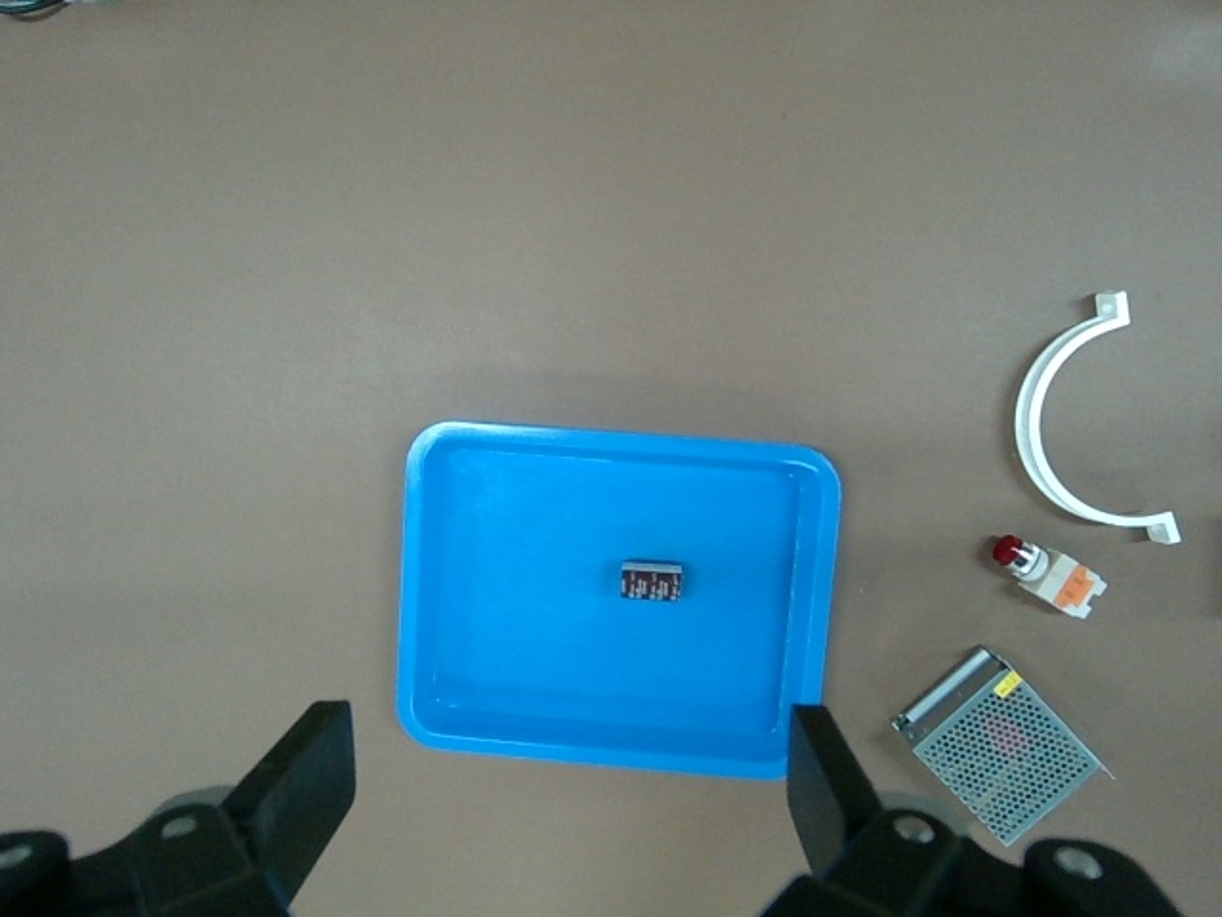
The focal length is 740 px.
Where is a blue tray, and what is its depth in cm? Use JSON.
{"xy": [527, 660], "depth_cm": 60.5}
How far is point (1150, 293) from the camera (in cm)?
56.6
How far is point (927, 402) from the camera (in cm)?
57.9
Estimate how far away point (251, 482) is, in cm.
60.3
